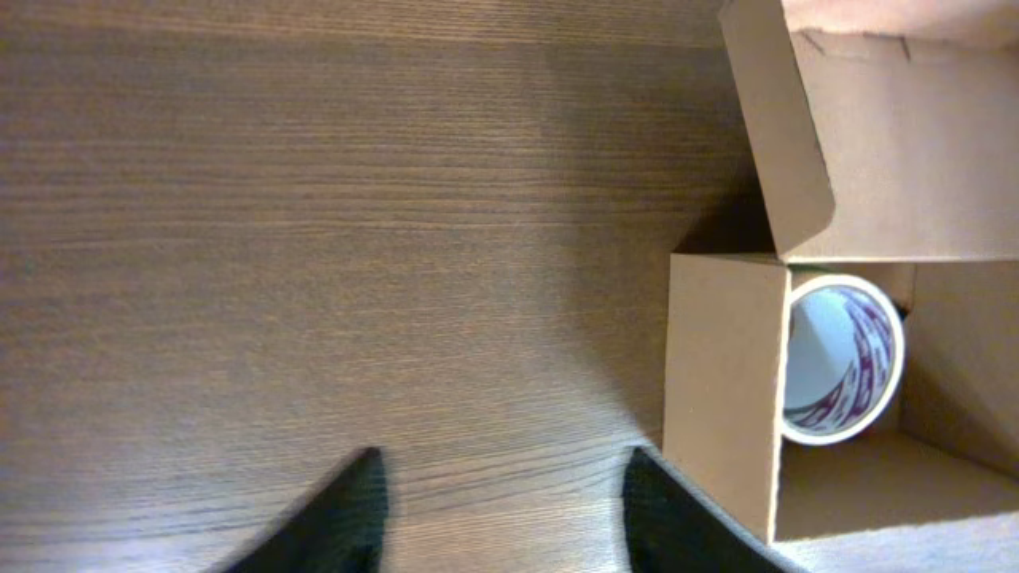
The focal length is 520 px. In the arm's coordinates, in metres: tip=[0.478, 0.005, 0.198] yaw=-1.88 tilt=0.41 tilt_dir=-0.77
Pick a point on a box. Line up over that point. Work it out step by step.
Box: pixel (921, 245)
Spot straight below the gripper: (441, 311)
Offset right in the picture ≈ 0.217 m
Offset up in the picture ≈ 0.042 m
Picture right, in the arm's axes = (cos(yaw), sin(yaw)) = (cos(-1.88), sin(-1.88)) = (-0.304, -0.953)
Picture up, in the arm's axes = (-sin(yaw), cos(yaw)) = (0.953, -0.304)
Move = offset right × picture right + offset up × picture up = 0.217 × (-0.304, -0.953) + 0.042 × (0.953, -0.304) = (-0.026, -0.220) m
Goal = tip + move = (0.478, 0.005) + (-0.026, -0.220) = (0.452, -0.215) m
Length of the move = √((-0.026)² + (-0.220)²) = 0.222 m
Already lined up (within 0.02 m)? 0.222 ≥ 0.02, so no
